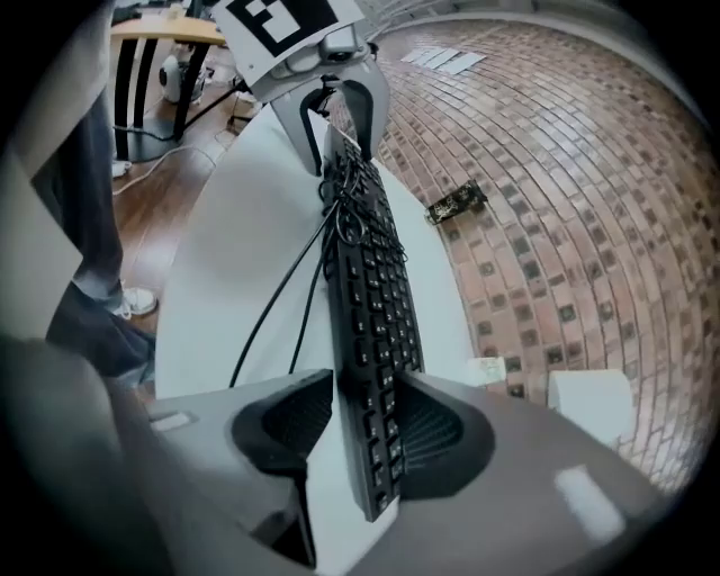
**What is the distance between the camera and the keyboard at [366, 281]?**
roughly 147 millimeters

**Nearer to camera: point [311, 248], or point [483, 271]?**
point [311, 248]

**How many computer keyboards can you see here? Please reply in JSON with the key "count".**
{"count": 1}

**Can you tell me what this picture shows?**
A robot gripper holds one end of a black keyboard with its cable bundled on top, while another gripper is at the far end, over a white table.

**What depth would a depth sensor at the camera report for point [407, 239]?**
roughly 320 millimeters

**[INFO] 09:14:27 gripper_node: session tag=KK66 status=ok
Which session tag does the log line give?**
The session tag is KK66.

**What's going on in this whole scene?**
Seen through a fisheye lens, two grippers are at opposite ends of a black keyboard above a white table. A person in dark trousers and white shoes stands to the left, near a wooden-topped desk with dark legs. To the right is a surface with a brick-like pattern, with a few small items around the table's edge.

